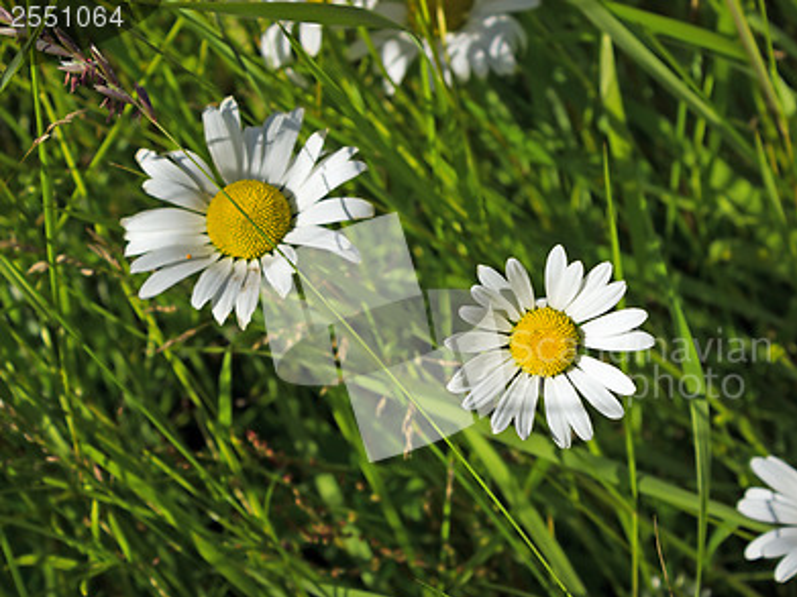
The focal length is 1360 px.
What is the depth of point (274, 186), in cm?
25.4
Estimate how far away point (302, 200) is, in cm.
25.2
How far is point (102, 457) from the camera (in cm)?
28.7
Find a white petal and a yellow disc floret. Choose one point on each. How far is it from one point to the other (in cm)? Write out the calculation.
White petal: at (225, 139), depth ≈ 25.8 cm
Yellow disc floret: at (247, 219), depth ≈ 23.6 cm
Offset in the image plane ≈ 1.9 cm
Depth offset = 25.8 - 23.6 = 2.2 cm
Straight-line distance = √(offset in the image plane² + depth offset²) = √(1.9² + 2.2²) = 2.9 cm
